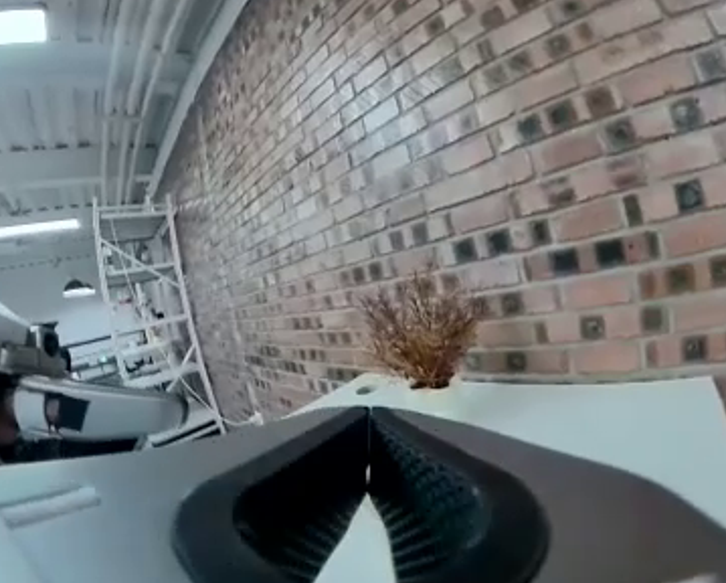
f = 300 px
Looking at this photo, what's the depth of pixel (306, 229)? (in cm)
Maybe 97.1 cm.

I want the one farther from the camera, pixel (342, 138) or pixel (383, 47).
The more distant is pixel (342, 138).

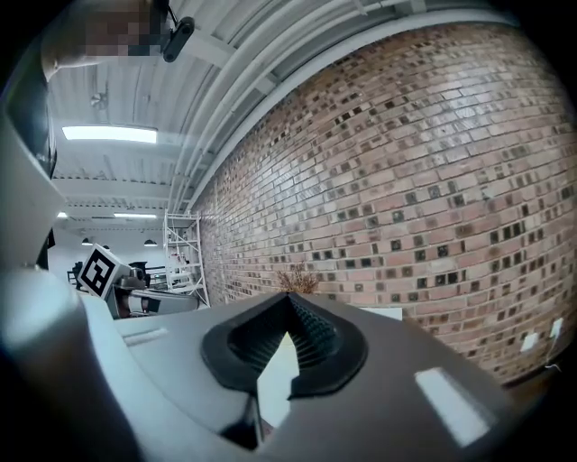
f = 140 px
Looking at this photo, what's the depth of pixel (270, 129)? (in cm)
Maybe 103.3 cm.

I want the one farther from the camera, pixel (174, 144) or pixel (189, 220).
The more distant is pixel (189, 220).

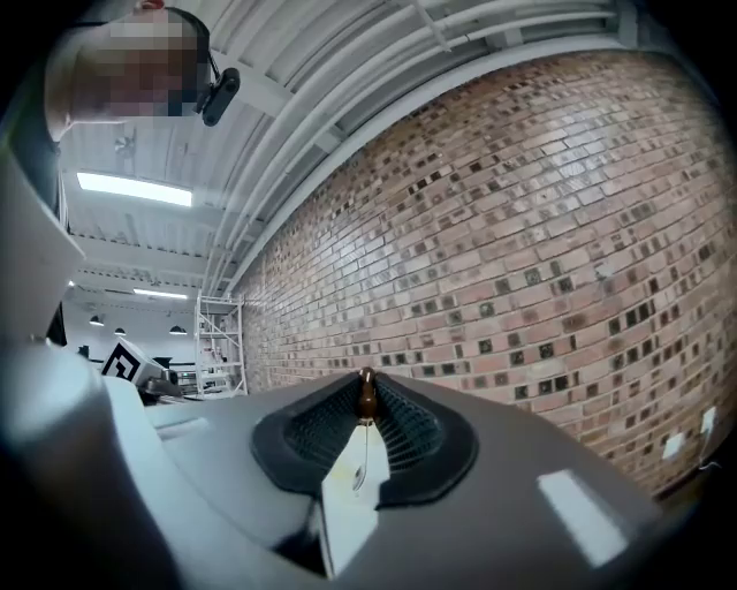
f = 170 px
Looking at this photo, what's the depth of pixel (317, 195)? (in cm)
Maybe 126.2 cm.

I want the one farther from the camera, pixel (278, 339) or pixel (405, 281).
The more distant is pixel (278, 339).

